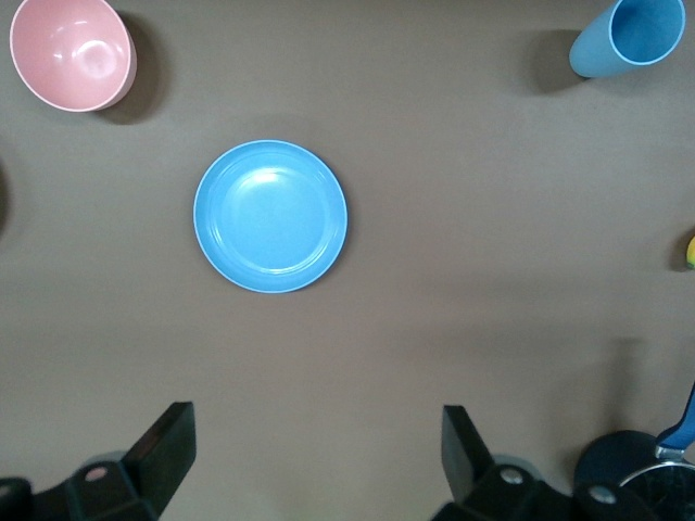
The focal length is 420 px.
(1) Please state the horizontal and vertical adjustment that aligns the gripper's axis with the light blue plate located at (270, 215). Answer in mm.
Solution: Left by 91mm, then up by 75mm.
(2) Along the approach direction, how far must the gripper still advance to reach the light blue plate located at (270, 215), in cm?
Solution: Roughly 40.9cm.
